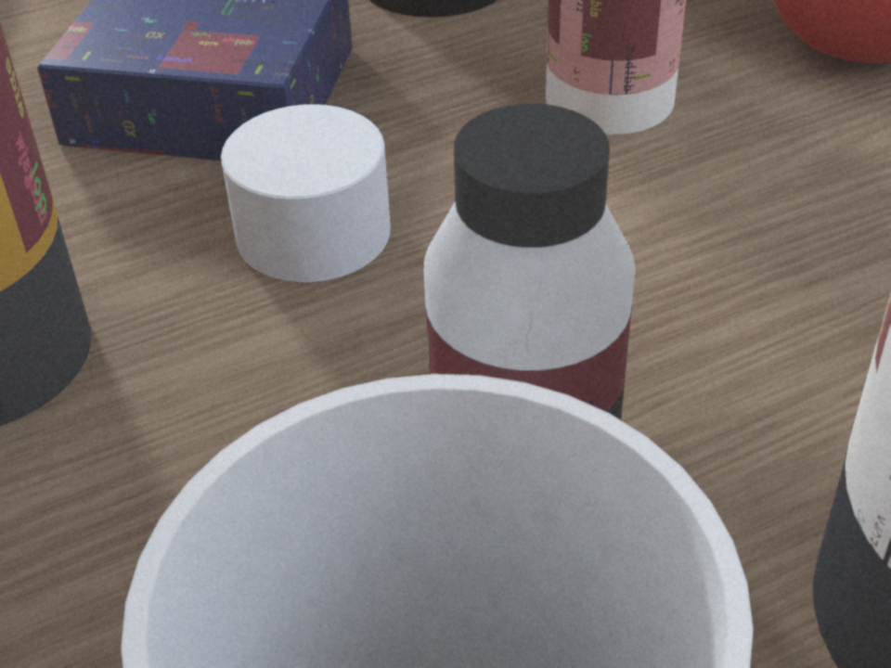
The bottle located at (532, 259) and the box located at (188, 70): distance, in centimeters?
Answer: 18.9 centimeters.
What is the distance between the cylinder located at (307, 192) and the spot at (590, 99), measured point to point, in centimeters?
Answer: 11.1 centimeters.
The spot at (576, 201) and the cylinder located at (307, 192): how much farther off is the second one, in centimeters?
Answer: 10.7 centimeters.
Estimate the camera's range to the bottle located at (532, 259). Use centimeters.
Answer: 24.4 centimeters.
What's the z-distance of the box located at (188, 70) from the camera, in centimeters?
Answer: 39.3 centimeters.
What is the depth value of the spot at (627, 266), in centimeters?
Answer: 25.8 centimeters.
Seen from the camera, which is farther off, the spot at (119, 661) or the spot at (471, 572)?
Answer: The spot at (119, 661).
